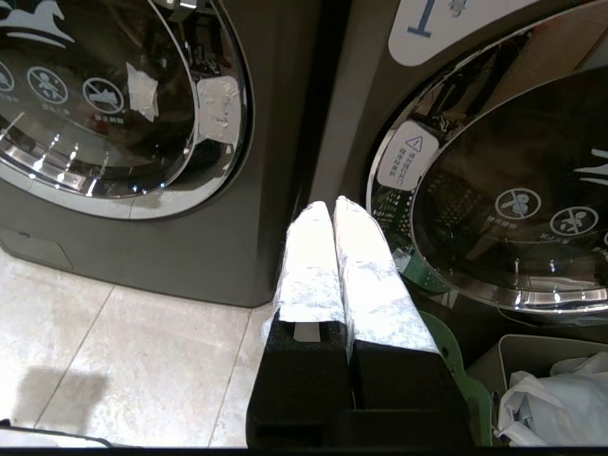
est. distance pixel 372,30 to pixel 366,140 (cm) = 13
pixel 508,230 or pixel 63,357 farther away = pixel 63,357
depth to pixel 100,23 (cm) = 48
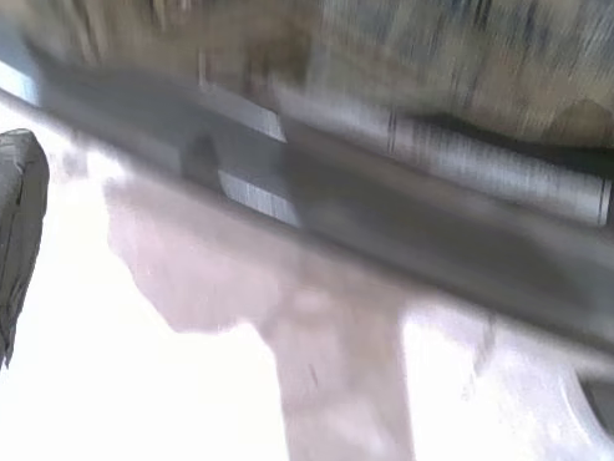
est. distance pixel 356,221 to pixel 267,449 (cm) = 35
pixel 368,457 or pixel 216,102 farther away = pixel 368,457
depth to pixel 506,380 (cm) = 63
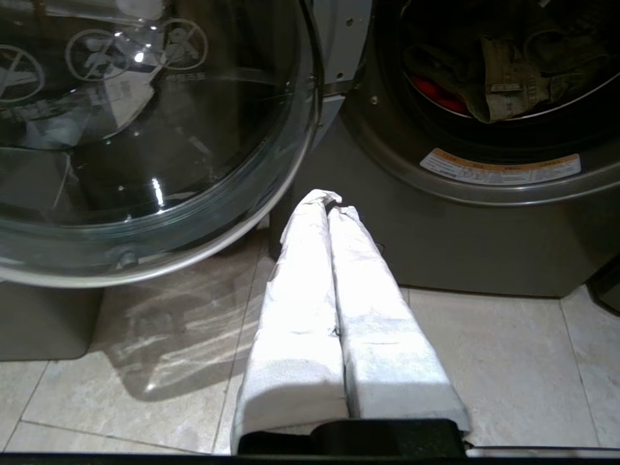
est. distance pixel 536,198 to pixel 226,93 (cm) = 53
pixel 374,191 or pixel 286,79 farther away = pixel 374,191
depth to pixel 60,55 (cm) = 36
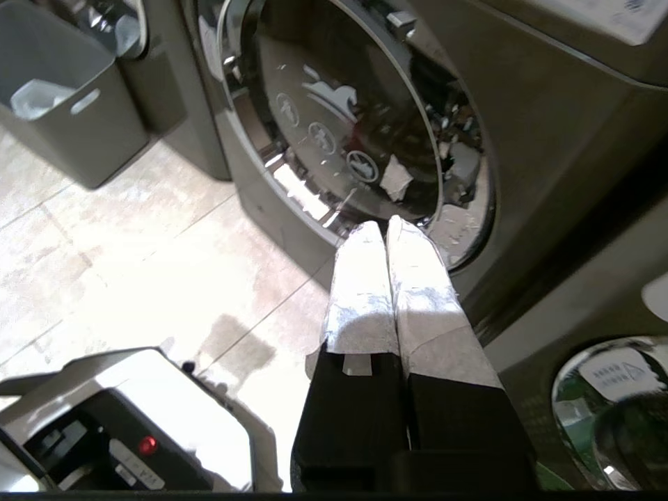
est. distance pixel 492,87 to pixel 256,331 (cm) = 87
pixel 202,292 or pixel 492,87 farther away = pixel 202,292
depth to pixel 506,85 (cm) = 38
